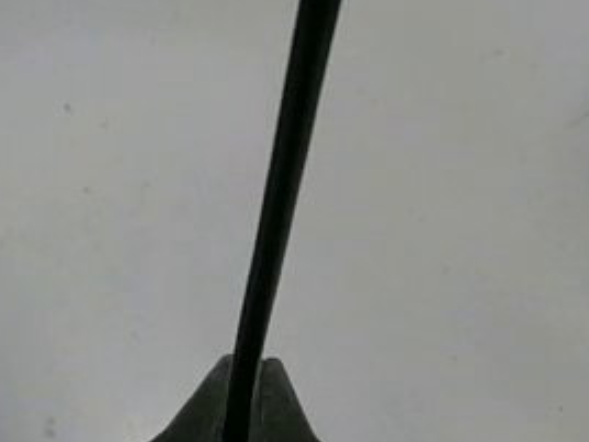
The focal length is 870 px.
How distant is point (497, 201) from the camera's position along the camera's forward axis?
1.322 feet

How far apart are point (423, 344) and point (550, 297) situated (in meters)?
0.060

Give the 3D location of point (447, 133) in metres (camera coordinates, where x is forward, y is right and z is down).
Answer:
(0.434, 0.076, -0.043)

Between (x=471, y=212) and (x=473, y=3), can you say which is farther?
(x=473, y=3)

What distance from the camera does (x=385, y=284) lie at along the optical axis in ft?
1.225

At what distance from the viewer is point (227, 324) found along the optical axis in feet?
1.187

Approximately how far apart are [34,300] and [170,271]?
6.0 centimetres

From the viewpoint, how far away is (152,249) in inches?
15.39

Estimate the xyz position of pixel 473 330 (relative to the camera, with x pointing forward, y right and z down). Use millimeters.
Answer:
(357, 74, 46)

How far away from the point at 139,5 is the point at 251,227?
18.7 centimetres

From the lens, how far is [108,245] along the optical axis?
1.289ft

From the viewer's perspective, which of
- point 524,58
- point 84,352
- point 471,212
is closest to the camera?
point 84,352

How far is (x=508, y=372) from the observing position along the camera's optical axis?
34.3 cm

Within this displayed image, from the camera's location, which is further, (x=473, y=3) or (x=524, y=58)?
(x=473, y=3)

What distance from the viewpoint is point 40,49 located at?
490 millimetres

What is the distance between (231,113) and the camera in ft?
1.474

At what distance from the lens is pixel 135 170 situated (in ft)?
1.392

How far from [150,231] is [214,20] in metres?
0.158

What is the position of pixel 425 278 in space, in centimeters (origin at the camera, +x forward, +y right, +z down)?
(37.5, 5.7, 2.5)

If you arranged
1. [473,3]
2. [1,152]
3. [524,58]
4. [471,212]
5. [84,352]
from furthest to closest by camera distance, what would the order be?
[473,3]
[524,58]
[1,152]
[471,212]
[84,352]

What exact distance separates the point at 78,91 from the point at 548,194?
9.79 inches

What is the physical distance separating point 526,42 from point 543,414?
0.752 ft

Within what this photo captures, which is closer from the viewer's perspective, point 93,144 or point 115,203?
point 115,203
